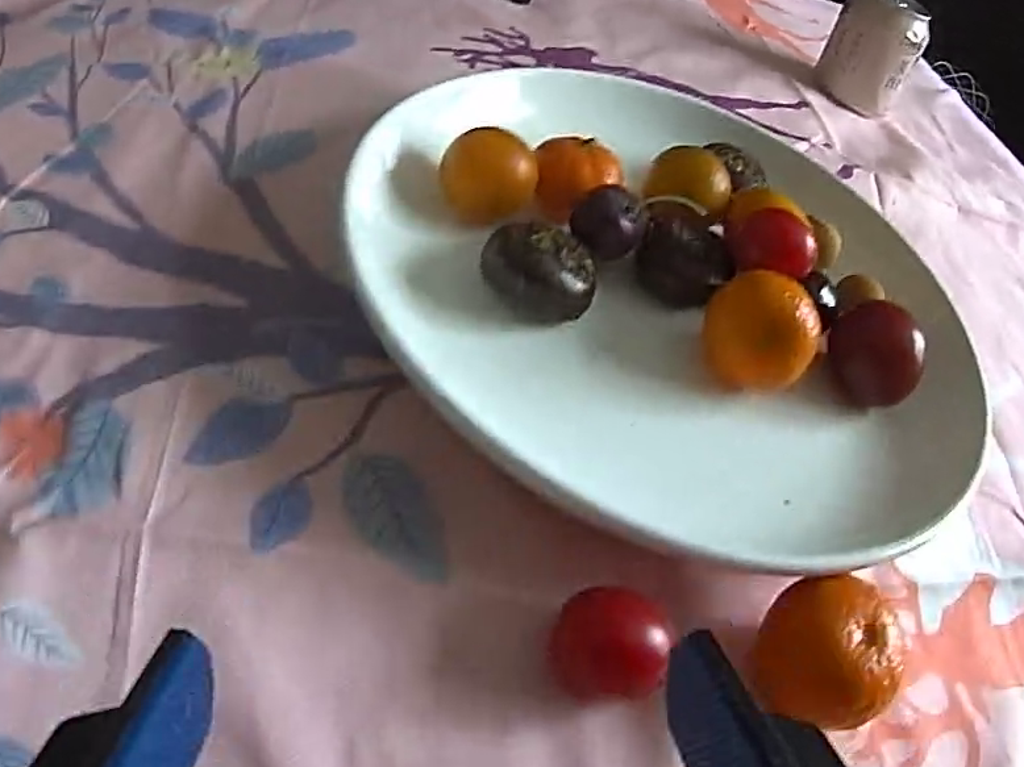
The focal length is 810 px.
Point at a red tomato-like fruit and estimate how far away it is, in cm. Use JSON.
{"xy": [607, 649], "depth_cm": 18.8}
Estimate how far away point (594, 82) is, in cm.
34.4
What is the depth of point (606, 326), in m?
0.280
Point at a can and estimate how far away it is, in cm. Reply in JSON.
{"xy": [885, 30], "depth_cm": 43.5}
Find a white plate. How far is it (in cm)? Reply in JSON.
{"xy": [607, 417], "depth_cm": 25.4}
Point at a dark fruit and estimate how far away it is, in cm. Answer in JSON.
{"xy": [535, 262], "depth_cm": 25.8}
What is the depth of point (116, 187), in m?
0.296
